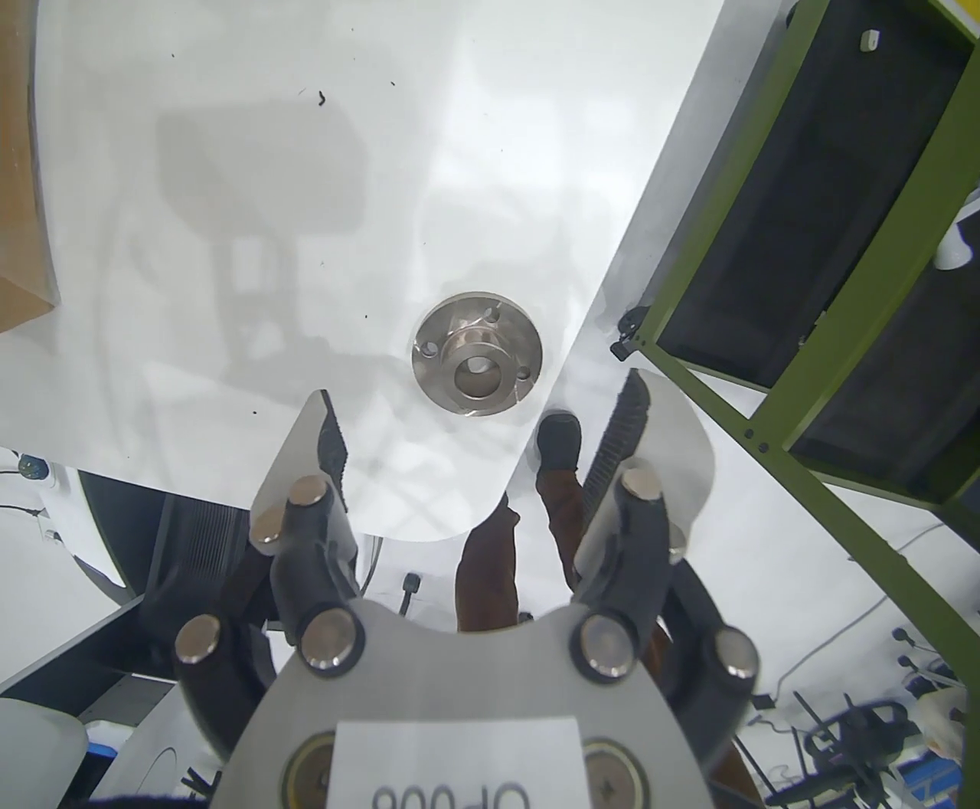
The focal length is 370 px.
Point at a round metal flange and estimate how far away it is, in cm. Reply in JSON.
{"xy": [478, 349], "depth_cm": 14.0}
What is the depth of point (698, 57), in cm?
11.2
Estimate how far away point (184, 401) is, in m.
0.17
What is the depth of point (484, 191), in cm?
13.2
